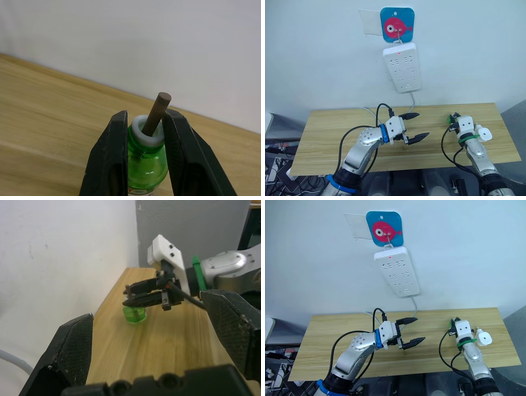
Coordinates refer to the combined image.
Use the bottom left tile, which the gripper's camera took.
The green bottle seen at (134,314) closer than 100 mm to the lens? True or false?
False
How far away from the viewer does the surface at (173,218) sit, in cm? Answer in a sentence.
The estimated depth of the surface at (173,218) from the camera is 63.6 cm.
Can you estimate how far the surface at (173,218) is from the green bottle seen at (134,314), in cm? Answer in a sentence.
In the real scene, the green bottle seen at (134,314) and the surface at (173,218) are separated by 47.7 cm, point to point.
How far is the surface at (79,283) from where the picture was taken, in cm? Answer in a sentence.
The camera sees the surface at (79,283) at a depth of 35.6 cm.
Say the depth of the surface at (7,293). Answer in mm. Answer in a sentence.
The distance between the lens and the surface at (7,293) is 201 mm.
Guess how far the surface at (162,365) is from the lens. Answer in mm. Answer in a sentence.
The surface at (162,365) sits 260 mm from the camera.
